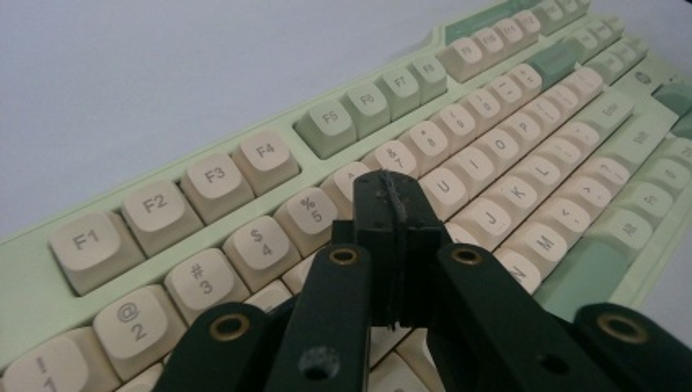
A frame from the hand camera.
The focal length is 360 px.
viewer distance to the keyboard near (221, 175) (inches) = 4
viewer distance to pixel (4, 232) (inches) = 5
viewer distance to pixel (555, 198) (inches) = 6
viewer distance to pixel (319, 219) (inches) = 4
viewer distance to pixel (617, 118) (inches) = 7
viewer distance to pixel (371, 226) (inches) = 3
